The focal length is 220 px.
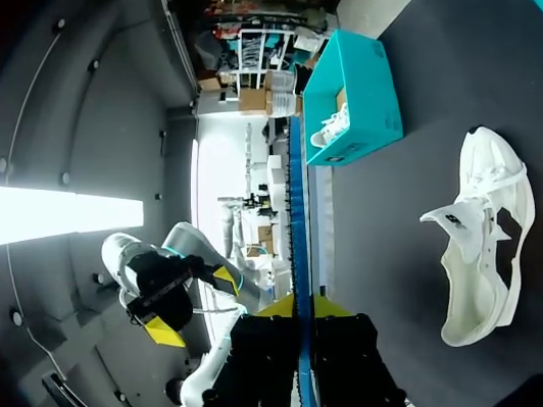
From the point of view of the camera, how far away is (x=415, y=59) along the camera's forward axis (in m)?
0.303

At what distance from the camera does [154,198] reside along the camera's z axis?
14.107ft

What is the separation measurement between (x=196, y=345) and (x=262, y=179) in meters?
4.557

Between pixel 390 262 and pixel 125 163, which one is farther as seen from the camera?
pixel 125 163

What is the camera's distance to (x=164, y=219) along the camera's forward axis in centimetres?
463.6

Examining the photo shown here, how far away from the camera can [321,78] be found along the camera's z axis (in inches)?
24.48

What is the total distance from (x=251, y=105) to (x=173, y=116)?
3197 mm

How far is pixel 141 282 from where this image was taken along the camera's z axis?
0.779ft

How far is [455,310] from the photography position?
0.170 meters

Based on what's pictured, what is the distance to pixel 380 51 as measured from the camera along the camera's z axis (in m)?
0.398

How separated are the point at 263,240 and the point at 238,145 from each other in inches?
85.77

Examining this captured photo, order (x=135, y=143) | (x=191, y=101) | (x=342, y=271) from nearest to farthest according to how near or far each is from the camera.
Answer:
1. (x=342, y=271)
2. (x=135, y=143)
3. (x=191, y=101)

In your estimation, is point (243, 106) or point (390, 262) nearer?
point (390, 262)

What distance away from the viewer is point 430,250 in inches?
12.66

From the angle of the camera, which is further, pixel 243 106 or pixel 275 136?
pixel 275 136

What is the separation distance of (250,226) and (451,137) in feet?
14.492

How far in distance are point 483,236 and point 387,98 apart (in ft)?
1.230

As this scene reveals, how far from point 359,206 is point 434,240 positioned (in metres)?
0.322

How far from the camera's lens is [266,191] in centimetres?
416.5

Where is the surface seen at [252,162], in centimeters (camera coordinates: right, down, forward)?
(-41.1, -86.3, 449.6)

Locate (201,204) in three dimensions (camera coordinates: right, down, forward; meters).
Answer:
(-1.593, 0.009, 4.697)

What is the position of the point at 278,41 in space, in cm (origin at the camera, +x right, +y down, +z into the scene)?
(-1.3, -257.1, 269.3)

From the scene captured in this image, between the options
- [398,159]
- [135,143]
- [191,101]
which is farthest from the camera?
[191,101]
